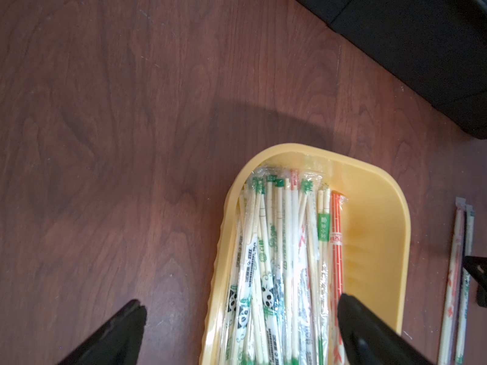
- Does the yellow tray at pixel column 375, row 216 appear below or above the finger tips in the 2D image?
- Above
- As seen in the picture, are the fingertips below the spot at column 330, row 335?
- No
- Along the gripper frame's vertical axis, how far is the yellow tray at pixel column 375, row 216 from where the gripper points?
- Down 28 mm
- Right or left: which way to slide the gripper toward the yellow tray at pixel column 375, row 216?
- Right
